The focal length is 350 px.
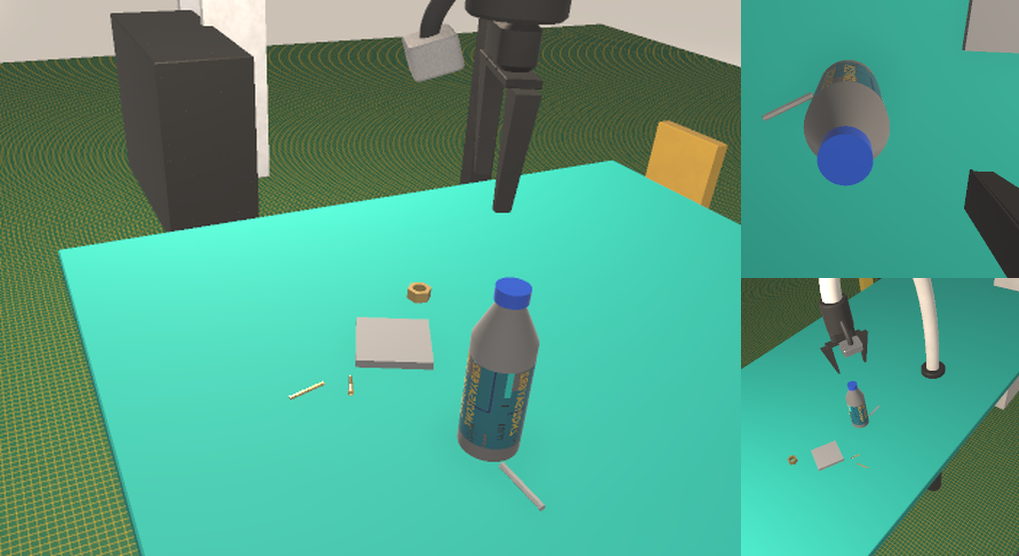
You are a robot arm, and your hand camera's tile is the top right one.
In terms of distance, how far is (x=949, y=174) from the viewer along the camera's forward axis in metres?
0.384

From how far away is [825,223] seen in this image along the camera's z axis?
395 mm

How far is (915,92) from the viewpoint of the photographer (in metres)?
0.348

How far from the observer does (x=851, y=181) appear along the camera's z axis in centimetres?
19.2

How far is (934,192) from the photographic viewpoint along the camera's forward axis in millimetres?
390

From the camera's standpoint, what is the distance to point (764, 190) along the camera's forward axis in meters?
0.375

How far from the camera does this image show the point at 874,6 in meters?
0.316

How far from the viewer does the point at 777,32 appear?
0.317 meters

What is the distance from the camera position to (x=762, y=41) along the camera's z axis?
31.9cm
